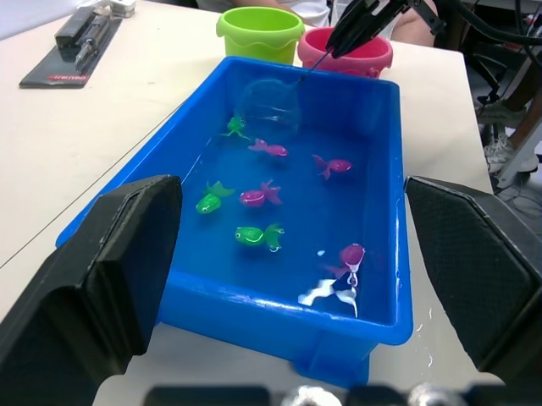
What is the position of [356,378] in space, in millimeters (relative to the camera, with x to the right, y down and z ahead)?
(53, 106, 198)

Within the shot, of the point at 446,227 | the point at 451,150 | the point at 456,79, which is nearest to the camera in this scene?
the point at 446,227

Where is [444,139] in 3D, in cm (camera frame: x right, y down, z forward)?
(22.3, -8.1, 41.7)

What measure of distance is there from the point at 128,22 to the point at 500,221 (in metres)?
0.75

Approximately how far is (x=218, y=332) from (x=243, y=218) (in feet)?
0.32

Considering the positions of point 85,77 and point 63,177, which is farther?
point 85,77

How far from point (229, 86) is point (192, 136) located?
0.09 meters

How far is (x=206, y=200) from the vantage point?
0.28 meters

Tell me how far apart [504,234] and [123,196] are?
7.7 centimetres

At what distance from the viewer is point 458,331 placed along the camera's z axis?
0.241ft

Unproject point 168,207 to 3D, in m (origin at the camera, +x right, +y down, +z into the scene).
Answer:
(-0.026, 0.001, 0.084)

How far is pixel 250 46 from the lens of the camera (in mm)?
388

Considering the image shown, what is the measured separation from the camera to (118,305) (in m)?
0.06

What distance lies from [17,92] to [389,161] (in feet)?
1.63

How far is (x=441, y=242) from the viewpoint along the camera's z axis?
3.14 inches

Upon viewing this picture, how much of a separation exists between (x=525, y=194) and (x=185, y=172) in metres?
1.46

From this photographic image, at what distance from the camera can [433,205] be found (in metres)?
0.08

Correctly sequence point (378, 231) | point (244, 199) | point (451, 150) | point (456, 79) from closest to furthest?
1. point (378, 231)
2. point (244, 199)
3. point (451, 150)
4. point (456, 79)

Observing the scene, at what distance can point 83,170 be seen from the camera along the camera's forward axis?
33.5cm

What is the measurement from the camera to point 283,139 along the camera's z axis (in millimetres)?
360

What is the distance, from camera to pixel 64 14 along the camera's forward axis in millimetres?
652

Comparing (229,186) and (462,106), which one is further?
(462,106)

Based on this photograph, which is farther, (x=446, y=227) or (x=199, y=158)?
(x=199, y=158)
